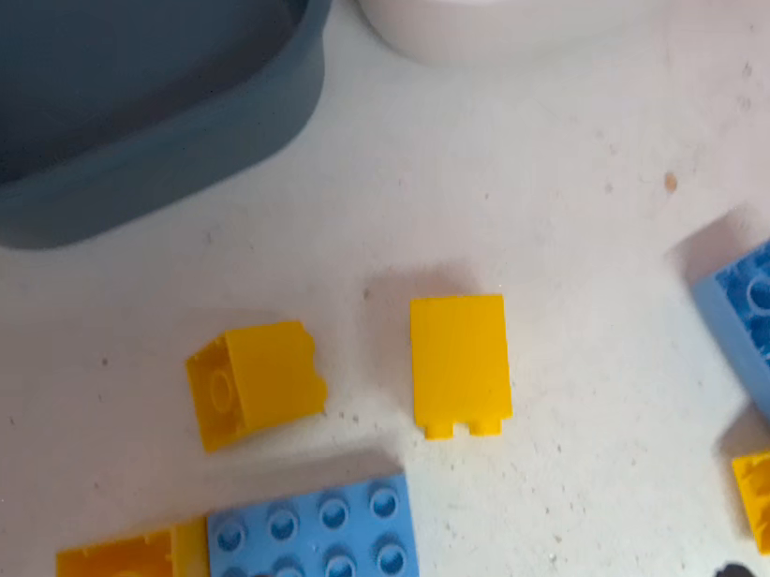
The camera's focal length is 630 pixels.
Q1. When passing the studded blue brick @ (762, 314) over to the square yellow brick @ (456, 330), does the object travel rightward in the photo?
A1. no

Q2. Which side of centre would the studded blue brick @ (762, 314) appear on in a copy of this photo wrongly mirrored left-to-right once, right or left?
A2. left

